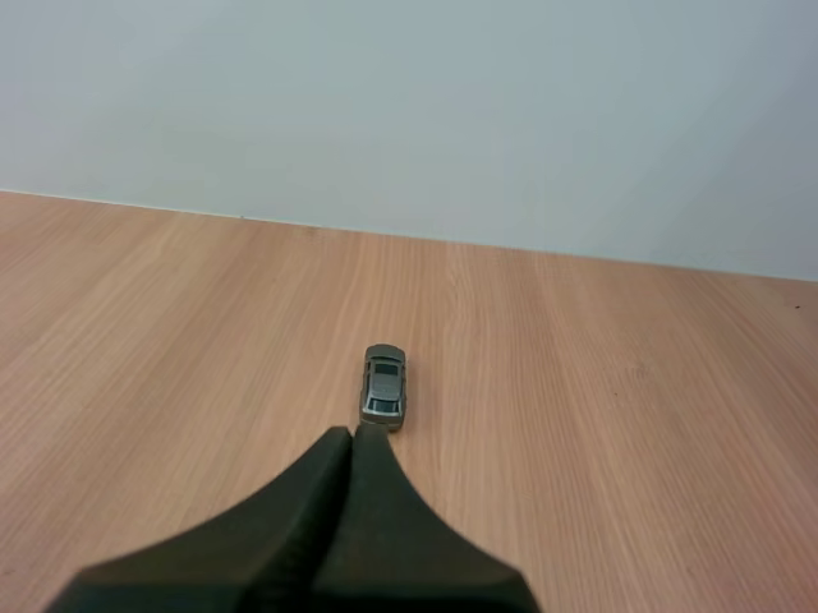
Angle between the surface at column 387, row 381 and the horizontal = 3 degrees
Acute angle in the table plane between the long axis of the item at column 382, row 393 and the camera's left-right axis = 89 degrees
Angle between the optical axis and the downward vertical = 55 degrees
